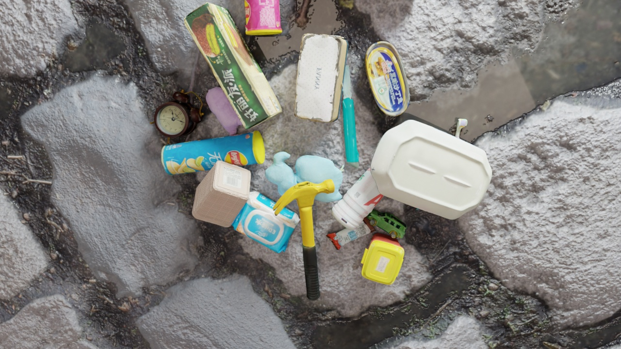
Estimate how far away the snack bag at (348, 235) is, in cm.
98.2
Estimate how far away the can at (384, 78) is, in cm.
87.8
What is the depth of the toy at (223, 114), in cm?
94.0
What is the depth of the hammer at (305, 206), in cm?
96.0
